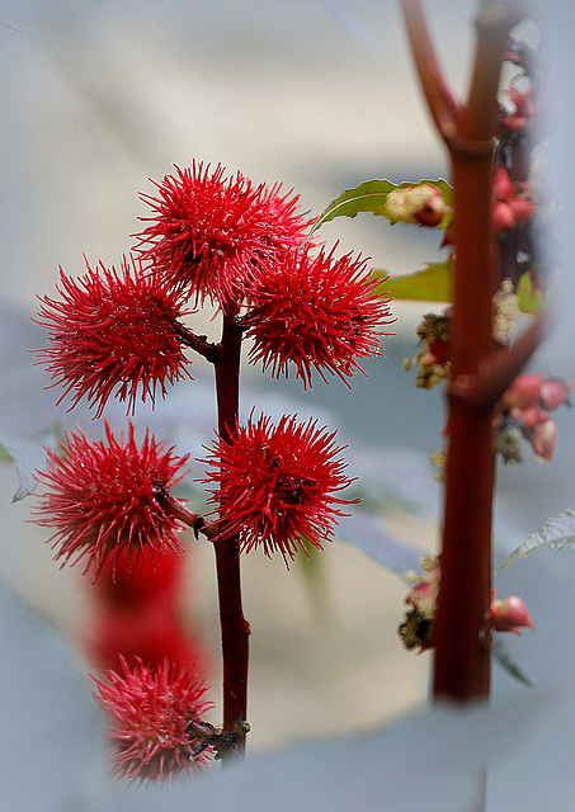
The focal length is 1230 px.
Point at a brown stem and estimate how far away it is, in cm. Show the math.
Position in the image: (230, 546)
Opposite edges: (230, 306), (234, 751)
Size in the image = sqrt((234 - 230)^2 + (751 - 306)^2) = 445 px
Physical size: about 8.9 cm
Depth = focal length * physical size / size in the image = 1230 * 8.9 / 445 = 24.6 cm
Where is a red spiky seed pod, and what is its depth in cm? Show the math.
Position in the image: (216, 230)
Opposite edges: (138, 237), (306, 222)
Size in the image = sqrt((306 - 138)^2 + (237 - 222)^2) = 169 px
Physical size: about 3.1 cm
Depth = focal length * physical size / size in the image = 1230 * 3.1 / 169 = 22.6 cm
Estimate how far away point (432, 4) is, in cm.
23.5
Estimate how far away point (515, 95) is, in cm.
23.1
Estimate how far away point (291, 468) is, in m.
0.23
